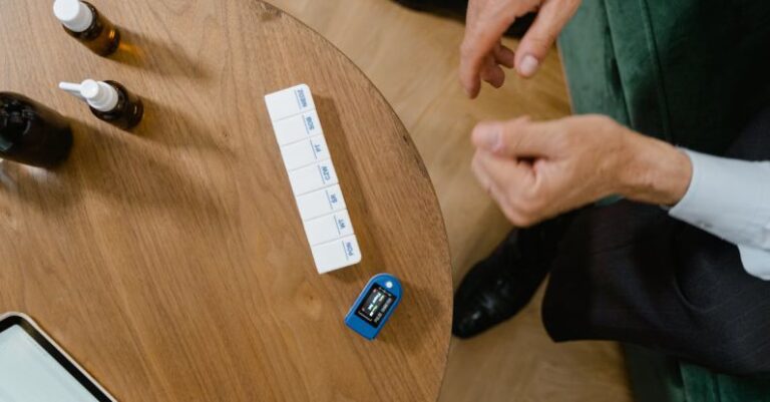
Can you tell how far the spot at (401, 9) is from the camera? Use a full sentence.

The camera sees the spot at (401, 9) at a depth of 1.274 m.

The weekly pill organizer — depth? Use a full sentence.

The depth of the weekly pill organizer is 0.787 m.

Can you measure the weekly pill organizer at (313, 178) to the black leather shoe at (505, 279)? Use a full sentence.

The distance from the weekly pill organizer at (313, 178) to the black leather shoe at (505, 279) is 0.516 m.

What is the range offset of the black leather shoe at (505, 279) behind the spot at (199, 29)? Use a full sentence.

The camera's distance to the black leather shoe at (505, 279) is greater than its distance to the spot at (199, 29) by 0.405 m.

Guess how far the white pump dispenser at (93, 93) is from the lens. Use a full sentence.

The white pump dispenser at (93, 93) sits 0.734 m from the camera.

